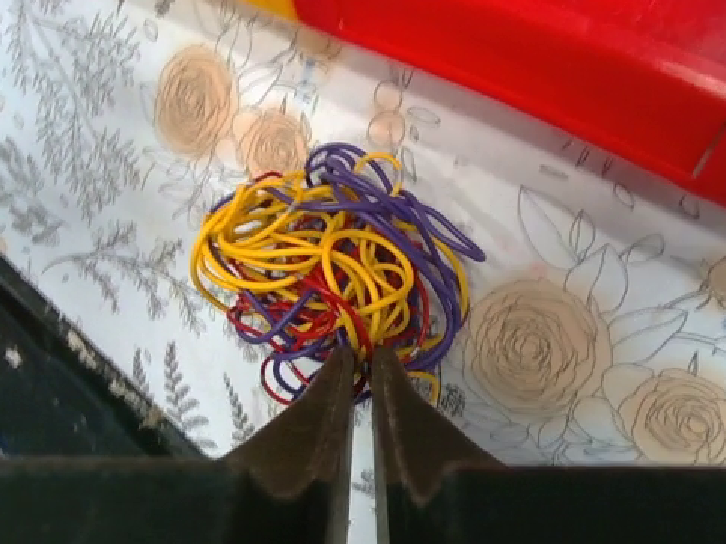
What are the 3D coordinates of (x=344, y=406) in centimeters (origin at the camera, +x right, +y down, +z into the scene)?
(-0.3, 2.4, 10.5)

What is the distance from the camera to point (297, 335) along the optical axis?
15.6cm

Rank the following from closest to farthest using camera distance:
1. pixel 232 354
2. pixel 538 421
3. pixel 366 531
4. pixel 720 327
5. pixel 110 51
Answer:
pixel 720 327 < pixel 538 421 < pixel 366 531 < pixel 232 354 < pixel 110 51

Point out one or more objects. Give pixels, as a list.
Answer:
- cables (332, 272)

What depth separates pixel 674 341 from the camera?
0.483 feet

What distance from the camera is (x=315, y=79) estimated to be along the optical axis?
0.632 ft

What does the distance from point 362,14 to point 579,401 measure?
11.5 cm

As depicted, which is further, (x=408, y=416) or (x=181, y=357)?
(x=181, y=357)

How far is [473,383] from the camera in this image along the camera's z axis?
6.83 inches

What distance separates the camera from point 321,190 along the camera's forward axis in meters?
0.16

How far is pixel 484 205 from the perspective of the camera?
16.9cm

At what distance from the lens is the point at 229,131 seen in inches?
8.30

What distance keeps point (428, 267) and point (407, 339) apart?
2.1 centimetres

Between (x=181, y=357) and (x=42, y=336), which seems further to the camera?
(x=42, y=336)

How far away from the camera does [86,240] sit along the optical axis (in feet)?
0.82

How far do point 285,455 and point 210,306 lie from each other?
0.15m

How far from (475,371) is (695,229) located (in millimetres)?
69

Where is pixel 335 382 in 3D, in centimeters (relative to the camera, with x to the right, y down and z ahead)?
(-0.5, 2.2, 11.6)
